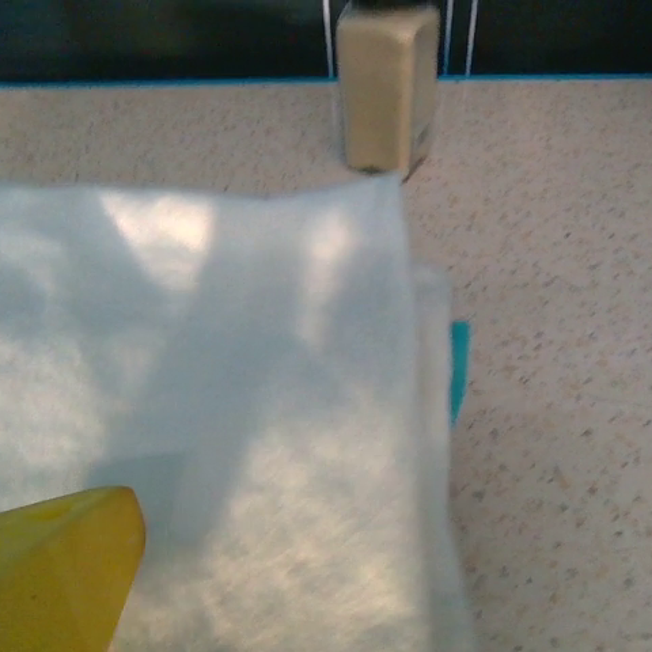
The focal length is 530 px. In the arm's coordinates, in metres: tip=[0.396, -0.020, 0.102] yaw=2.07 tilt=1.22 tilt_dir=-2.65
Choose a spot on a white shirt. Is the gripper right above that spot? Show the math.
White shirt: pixel (246, 367)
Spot straight below the gripper: (400, 557)
Offset right in the image ≈ -0.039 m
Offset up in the image ≈ 0.043 m
Image right, in the arm's axes = (cos(yaw), sin(yaw)) = (cos(2.07), sin(2.07)) = (-0.479, 0.878)
Image up, in the arm's axes = (-sin(yaw), cos(yaw)) = (-0.878, -0.479)
Move = offset right * image right + offset up * image up = -0.039 * (-0.479, 0.878) + 0.043 * (-0.878, -0.479) = (-0.019, -0.055) m
Goal = tip + move = (0.396, -0.020) + (-0.019, -0.055) = (0.377, -0.075) m
Distance to move = sqrt((-0.019)^2 + (-0.055)^2) = 0.058 m
Lined up (within 0.02 m)? 0.058 >= 0.02, so no
